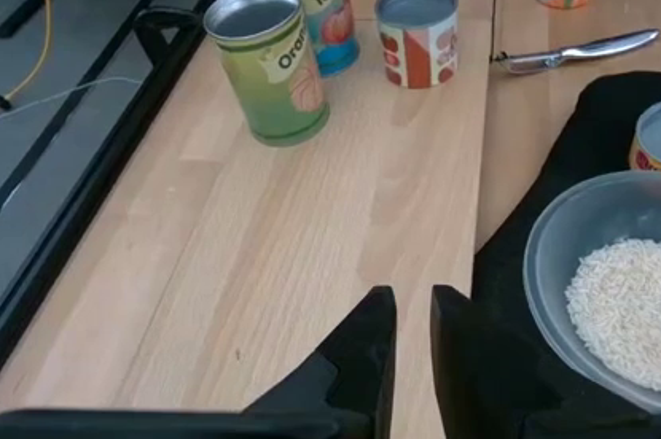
**Question:** If you average the pixel positions of the tomato can at [414, 8] and the green-labelled can at [255, 27], is the result to the right or left of the green-labelled can at [255, 27]?
**Answer:** Right.

**Question:** When passing the tomato can at [414, 8] over to the green-labelled can at [255, 27], does the object travel rightward in the photo?
**Answer:** No.

